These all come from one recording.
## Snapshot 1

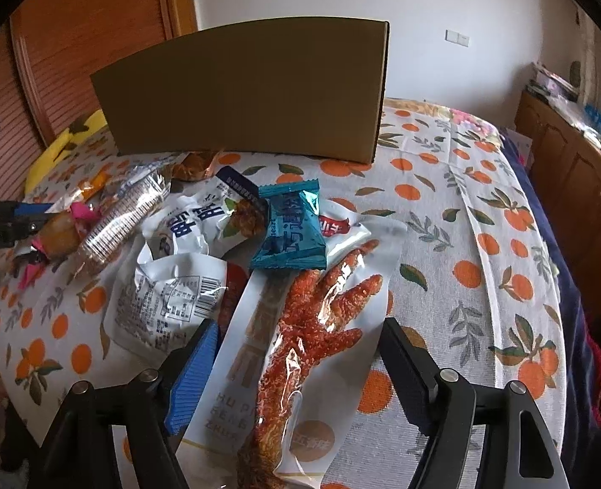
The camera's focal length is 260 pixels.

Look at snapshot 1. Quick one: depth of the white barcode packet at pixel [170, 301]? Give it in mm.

approx. 113 mm

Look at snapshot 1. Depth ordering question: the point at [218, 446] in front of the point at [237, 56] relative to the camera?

yep

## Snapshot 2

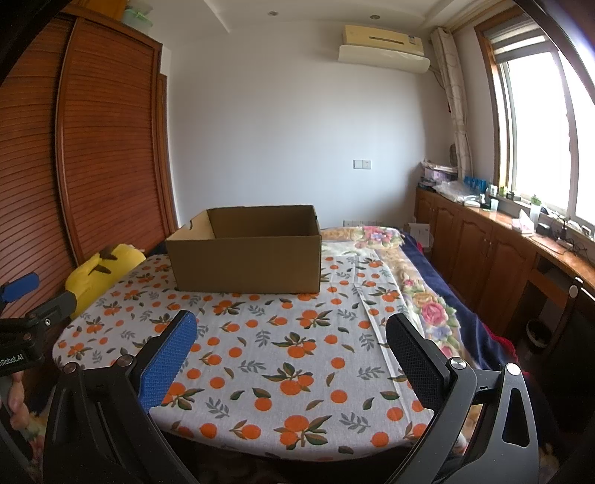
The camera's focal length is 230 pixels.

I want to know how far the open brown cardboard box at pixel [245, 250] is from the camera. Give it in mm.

approx. 406 mm

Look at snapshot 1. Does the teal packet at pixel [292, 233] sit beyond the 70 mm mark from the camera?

yep

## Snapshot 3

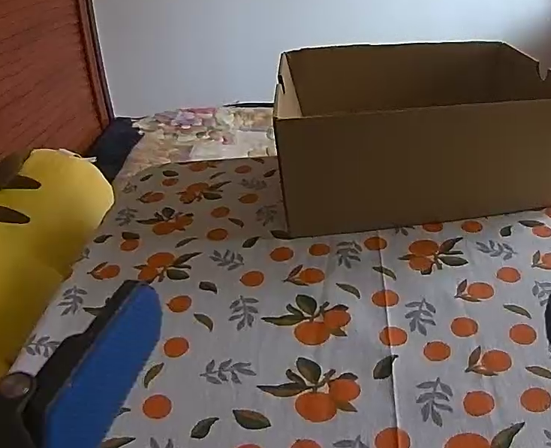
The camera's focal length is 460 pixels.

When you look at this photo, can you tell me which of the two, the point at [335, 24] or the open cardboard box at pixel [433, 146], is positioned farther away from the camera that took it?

the point at [335, 24]

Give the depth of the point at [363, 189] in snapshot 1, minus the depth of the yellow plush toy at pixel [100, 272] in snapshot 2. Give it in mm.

-417 mm

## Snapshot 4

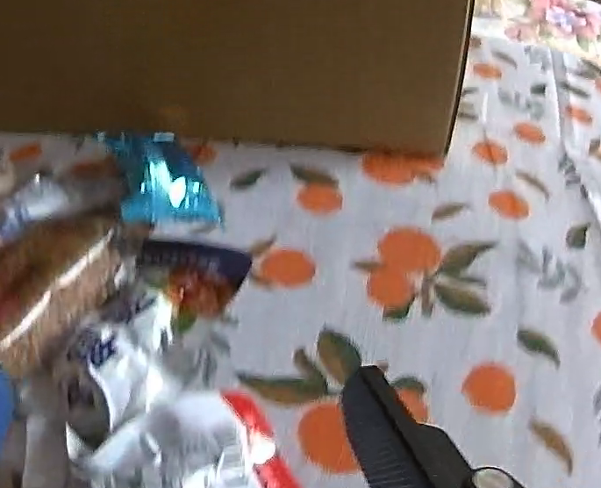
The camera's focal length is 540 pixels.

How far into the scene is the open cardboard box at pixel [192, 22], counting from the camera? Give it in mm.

approx. 222 mm

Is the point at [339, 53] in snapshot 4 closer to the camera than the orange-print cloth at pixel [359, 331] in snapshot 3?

yep

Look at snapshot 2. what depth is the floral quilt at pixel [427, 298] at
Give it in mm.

approx. 777 mm

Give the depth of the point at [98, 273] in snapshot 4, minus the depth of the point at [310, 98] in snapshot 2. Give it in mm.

-1600 mm

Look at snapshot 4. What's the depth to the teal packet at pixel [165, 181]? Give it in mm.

approx. 200 mm

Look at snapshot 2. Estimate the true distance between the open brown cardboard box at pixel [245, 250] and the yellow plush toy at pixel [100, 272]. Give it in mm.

approx. 637 mm

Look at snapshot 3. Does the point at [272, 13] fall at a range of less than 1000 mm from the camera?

nope

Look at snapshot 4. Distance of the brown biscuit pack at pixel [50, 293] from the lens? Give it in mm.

approx. 163 mm

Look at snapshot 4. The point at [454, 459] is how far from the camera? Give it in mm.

approx. 87 mm

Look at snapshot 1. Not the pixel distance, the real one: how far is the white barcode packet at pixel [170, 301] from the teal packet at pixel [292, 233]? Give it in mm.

approx. 70 mm

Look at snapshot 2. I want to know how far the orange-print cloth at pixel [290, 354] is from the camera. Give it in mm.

approx. 305 mm

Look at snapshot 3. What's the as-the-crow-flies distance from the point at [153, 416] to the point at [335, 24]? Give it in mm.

approx. 2022 mm

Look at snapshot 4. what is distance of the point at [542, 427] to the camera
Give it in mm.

approx. 170 mm

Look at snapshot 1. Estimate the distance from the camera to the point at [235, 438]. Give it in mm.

approx. 85 mm

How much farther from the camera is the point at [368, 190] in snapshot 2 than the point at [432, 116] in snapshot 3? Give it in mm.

1729 mm

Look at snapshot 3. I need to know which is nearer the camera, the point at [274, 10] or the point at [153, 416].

the point at [153, 416]

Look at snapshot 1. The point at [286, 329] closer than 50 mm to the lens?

nope

